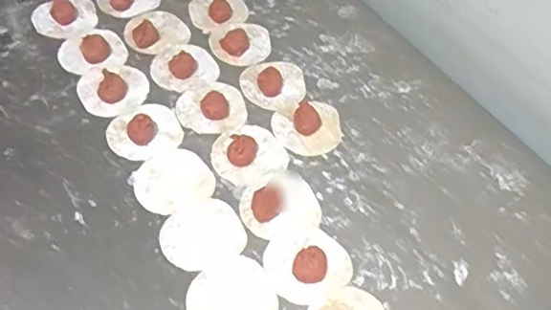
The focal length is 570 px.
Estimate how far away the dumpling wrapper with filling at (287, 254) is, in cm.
56.6
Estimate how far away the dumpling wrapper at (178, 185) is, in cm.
62.4
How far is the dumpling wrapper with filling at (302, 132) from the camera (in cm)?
68.0
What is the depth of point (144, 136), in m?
0.65
